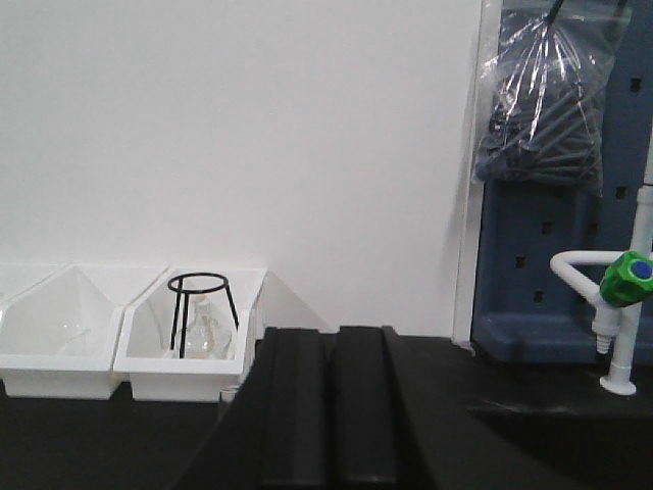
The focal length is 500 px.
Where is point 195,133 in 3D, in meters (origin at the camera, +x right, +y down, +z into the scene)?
(-0.201, -0.148, 0.785)

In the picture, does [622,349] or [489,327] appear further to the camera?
[489,327]

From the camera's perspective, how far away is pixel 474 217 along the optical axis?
0.80 m

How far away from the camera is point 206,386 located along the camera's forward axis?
24.95 inches

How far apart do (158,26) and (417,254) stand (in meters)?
0.53

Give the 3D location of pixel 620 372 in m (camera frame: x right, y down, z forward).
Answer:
(0.398, 0.193, 0.692)

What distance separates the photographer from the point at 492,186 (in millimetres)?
771

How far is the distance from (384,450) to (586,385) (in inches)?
29.12

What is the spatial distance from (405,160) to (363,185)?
75 mm

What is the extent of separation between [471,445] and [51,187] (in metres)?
0.86

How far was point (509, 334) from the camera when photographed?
75.1cm

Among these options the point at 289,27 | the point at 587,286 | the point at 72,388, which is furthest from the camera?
the point at 289,27

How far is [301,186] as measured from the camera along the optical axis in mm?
802

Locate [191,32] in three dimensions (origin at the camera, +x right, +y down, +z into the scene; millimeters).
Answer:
(-199, -291, 755)

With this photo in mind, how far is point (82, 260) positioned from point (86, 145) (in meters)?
0.19

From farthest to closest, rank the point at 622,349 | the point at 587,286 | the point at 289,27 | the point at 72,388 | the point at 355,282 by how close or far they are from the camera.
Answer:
the point at 355,282, the point at 289,27, the point at 622,349, the point at 72,388, the point at 587,286

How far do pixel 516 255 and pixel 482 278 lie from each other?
0.06 m

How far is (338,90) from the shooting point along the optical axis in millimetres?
773

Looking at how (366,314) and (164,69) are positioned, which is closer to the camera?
(164,69)

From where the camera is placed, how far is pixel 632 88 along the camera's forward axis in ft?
2.43

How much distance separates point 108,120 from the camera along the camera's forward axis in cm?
78.1

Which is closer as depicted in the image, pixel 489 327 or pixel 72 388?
pixel 72 388

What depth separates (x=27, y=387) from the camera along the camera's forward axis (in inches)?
25.16
